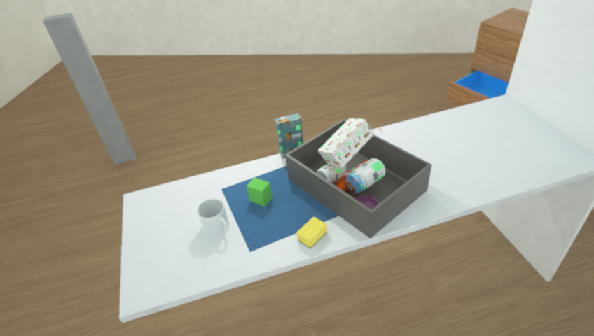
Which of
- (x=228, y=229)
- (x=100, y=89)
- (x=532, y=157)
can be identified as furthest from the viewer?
(x=100, y=89)

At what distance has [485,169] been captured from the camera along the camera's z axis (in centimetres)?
145.8

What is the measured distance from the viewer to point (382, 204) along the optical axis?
121.0 centimetres

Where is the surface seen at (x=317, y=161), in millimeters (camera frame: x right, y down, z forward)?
(80, -26, 1563)

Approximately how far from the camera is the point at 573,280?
6.147 ft

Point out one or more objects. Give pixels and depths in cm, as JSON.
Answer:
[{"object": "sponge", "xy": [312, 232], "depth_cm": 125.2}, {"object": "jar", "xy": [331, 172], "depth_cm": 138.7}, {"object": "box", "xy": [288, 133], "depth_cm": 153.2}]

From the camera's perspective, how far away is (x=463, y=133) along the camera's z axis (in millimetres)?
1624

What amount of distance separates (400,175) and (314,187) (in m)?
0.328

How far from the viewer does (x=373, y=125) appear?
292.5 centimetres

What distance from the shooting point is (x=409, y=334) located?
5.739 feet

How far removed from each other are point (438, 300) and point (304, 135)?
1.480 metres

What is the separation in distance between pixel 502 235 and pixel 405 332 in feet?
2.563

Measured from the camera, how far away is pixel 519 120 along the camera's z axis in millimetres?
1655

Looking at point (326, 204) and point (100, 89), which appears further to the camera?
point (100, 89)

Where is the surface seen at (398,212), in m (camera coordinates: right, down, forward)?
(0.335, 0.146, 1.322)

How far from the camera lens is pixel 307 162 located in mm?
1522

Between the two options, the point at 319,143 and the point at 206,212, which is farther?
the point at 319,143

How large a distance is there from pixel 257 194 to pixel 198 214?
212mm
